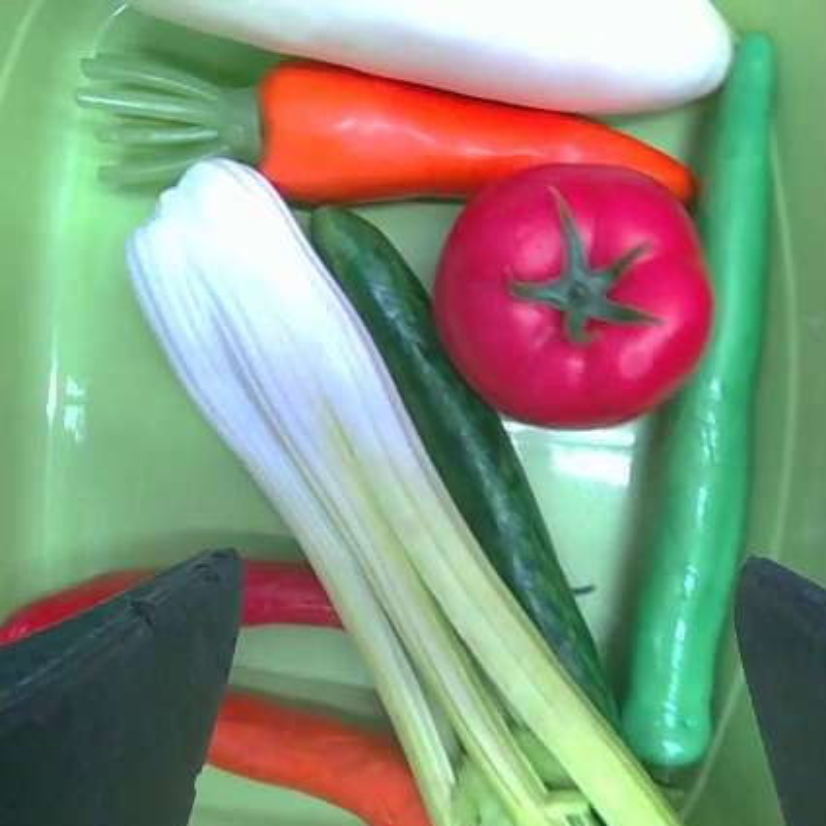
Question: Turn the picture upside down. Is the tomato @ (572, 296) now to the left or right of the red pepper @ (286, 601)?
Answer: left

Question: To help a person at the camera spot the red pepper @ (286, 601), should I tell them it's right or left of the tomato @ (572, 296)?
Answer: left

Question: In a coordinate system for this image where y increases upward, would the tomato @ (572, 296) get a lower y value than the red pepper @ (286, 601)?
Answer: no

